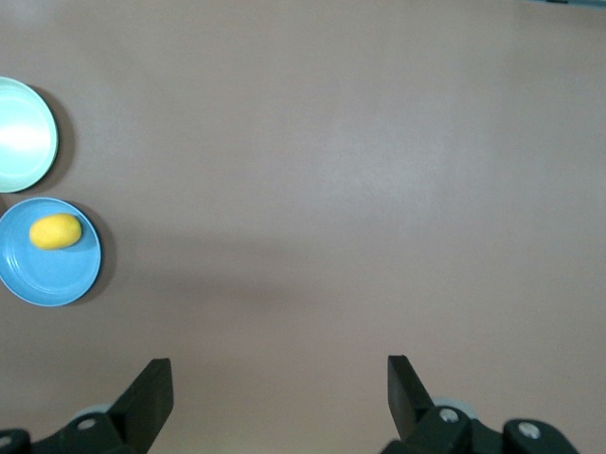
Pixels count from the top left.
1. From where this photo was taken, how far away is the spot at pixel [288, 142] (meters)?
The depth is 0.644 m.
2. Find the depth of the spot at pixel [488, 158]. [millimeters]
Somewhere near 630 mm.
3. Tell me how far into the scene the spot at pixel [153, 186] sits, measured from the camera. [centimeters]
Looks like 66.2 cm.
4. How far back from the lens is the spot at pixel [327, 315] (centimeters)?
The depth is 66.8 cm.
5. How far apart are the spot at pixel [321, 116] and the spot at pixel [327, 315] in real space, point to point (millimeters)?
My estimate is 355 mm.
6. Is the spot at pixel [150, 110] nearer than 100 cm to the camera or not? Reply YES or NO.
YES
